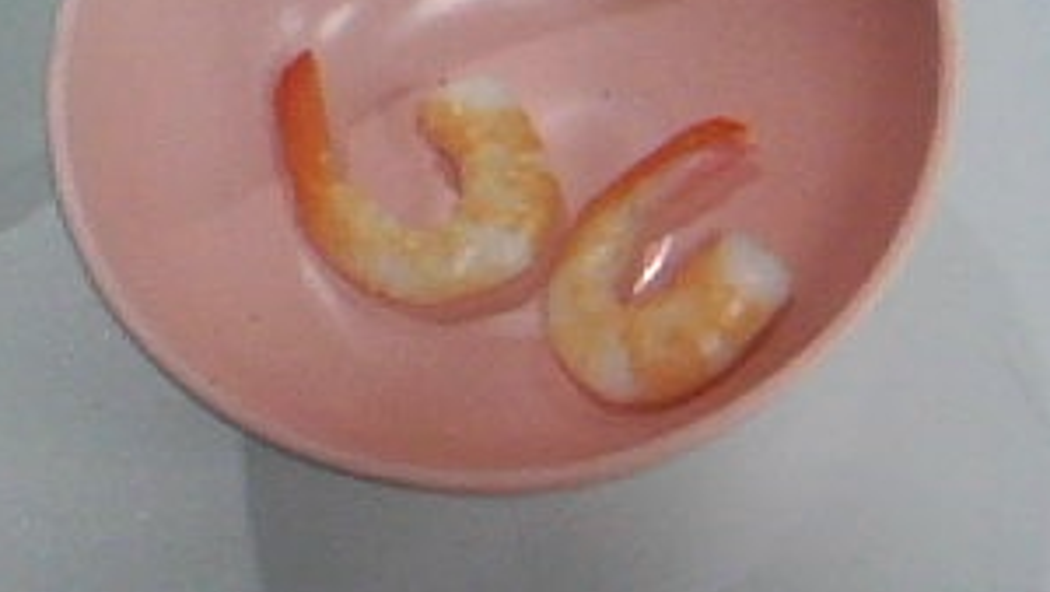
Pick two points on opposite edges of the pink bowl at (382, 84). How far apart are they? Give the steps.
True size ≈ 13.5 cm
Endpoints: (50, 84), (950, 84)
Size in the image = 950 - 50 = 900 px
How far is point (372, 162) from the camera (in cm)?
30.8
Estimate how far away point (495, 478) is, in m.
0.239
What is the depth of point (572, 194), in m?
0.303
